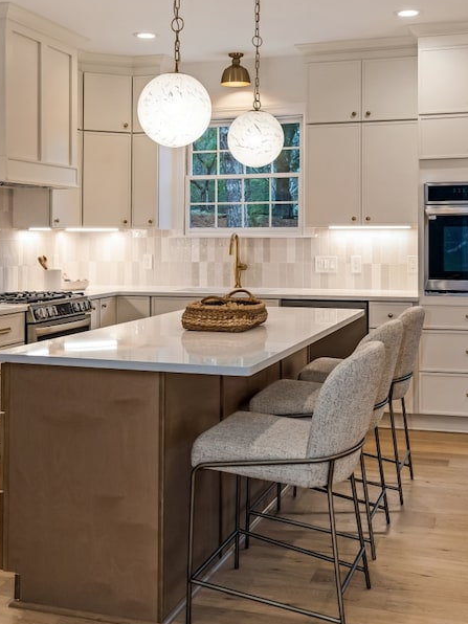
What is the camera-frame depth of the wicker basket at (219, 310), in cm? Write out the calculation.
Edge pixels: (182, 312), (267, 312)
Physical span parallel to the image plane ≈ 35.3 cm
Span in pixels = 267 − 182 = 85 px
Focal length ≈ 860 px
Depth = focal length × physical span ÷ span in pixels = 860 × 35.3 ÷ 85 = 357.2 cm
